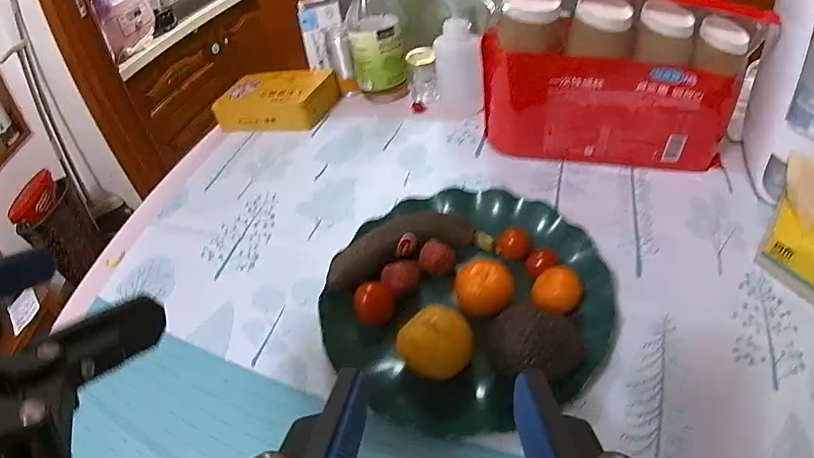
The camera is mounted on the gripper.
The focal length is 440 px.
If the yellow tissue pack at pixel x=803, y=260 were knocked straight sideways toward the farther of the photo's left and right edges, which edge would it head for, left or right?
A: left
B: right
A: left
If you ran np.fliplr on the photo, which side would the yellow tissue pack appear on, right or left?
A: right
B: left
B: left
